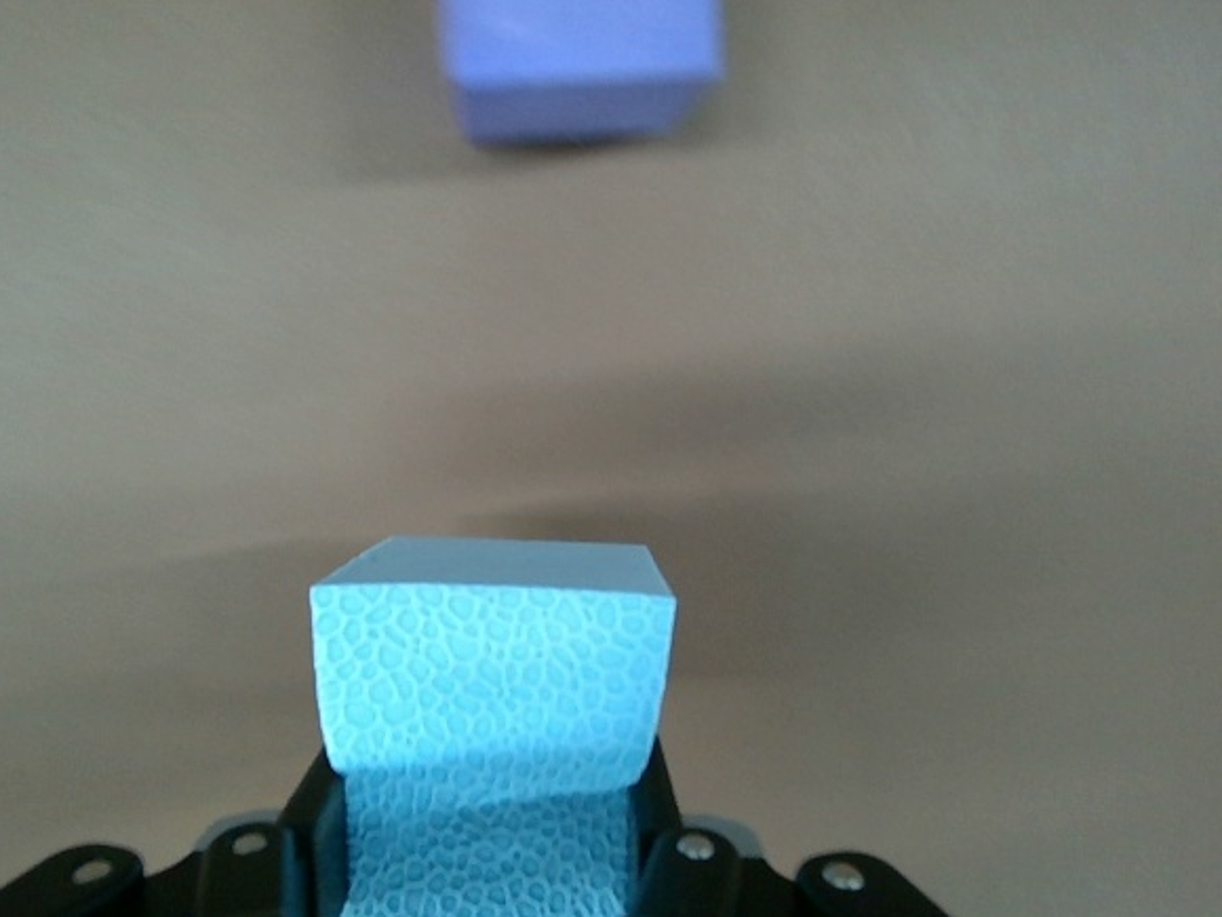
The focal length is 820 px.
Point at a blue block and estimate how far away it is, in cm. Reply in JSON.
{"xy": [491, 675], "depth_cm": 13.3}
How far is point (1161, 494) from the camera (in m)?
0.27
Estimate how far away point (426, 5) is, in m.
0.23
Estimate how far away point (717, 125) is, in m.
0.24
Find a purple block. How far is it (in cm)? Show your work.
Location: (582, 51)
Edges: (441, 57), (723, 57)
Apparent size = 723 - 441 = 282 px
Actual size: about 6.3 cm
Distance = focal length * actual size / apparent size = 820 * 6.3 / 282 = 18.3 cm
